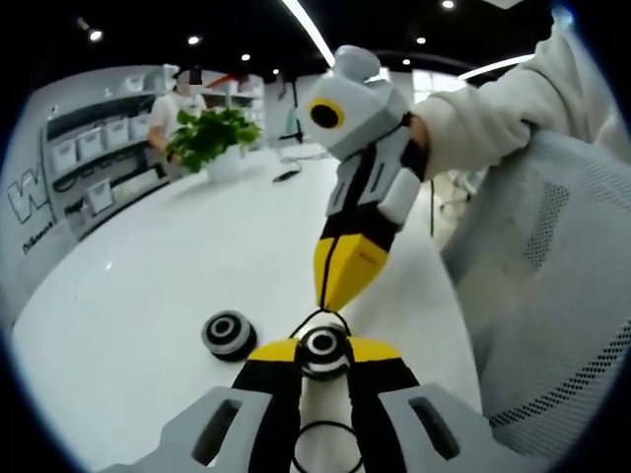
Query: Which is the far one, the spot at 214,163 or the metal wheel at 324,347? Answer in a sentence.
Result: Measured from the camera, the farther of the spot at 214,163 and the metal wheel at 324,347 is the spot at 214,163.
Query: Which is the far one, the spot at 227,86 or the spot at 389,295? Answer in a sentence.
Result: Measured from the camera, the farther of the spot at 227,86 and the spot at 389,295 is the spot at 227,86.
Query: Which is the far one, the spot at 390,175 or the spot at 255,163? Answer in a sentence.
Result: Measured from the camera, the farther of the spot at 390,175 and the spot at 255,163 is the spot at 255,163.
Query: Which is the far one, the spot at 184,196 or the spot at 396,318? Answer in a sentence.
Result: Measured from the camera, the farther of the spot at 184,196 and the spot at 396,318 is the spot at 184,196.
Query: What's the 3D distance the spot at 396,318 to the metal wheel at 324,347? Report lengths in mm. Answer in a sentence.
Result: The distance from the spot at 396,318 to the metal wheel at 324,347 is 71 mm.
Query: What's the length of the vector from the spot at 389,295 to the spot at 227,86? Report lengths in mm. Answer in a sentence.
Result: The spot at 227,86 lies at a distance from the spot at 389,295 of about 3863 mm.
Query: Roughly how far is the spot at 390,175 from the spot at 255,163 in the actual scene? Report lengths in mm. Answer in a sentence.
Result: The spot at 255,163 lies at a distance from the spot at 390,175 of about 1031 mm.
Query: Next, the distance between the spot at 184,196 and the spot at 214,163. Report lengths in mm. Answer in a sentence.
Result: The 3D distance between the spot at 184,196 and the spot at 214,163 comes to 158 mm.
